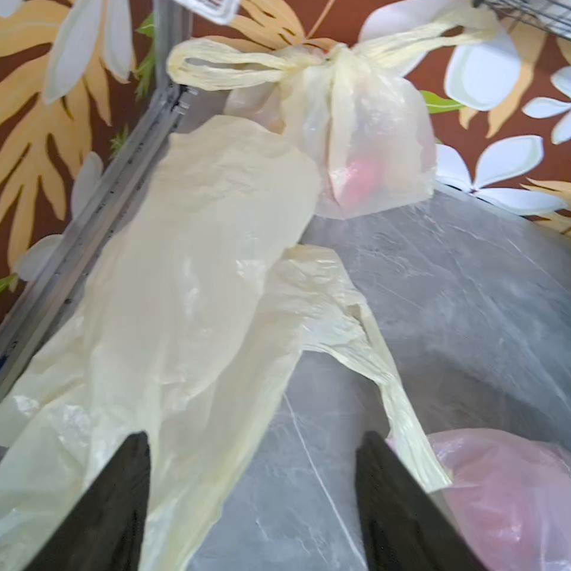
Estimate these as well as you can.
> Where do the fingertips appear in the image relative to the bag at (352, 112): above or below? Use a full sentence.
The fingertips appear below the bag at (352, 112) in the image.
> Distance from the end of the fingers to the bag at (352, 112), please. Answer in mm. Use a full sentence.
The separation between the fingertips and the bag at (352, 112) measures 363 millimetres.
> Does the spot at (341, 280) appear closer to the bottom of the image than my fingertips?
No.
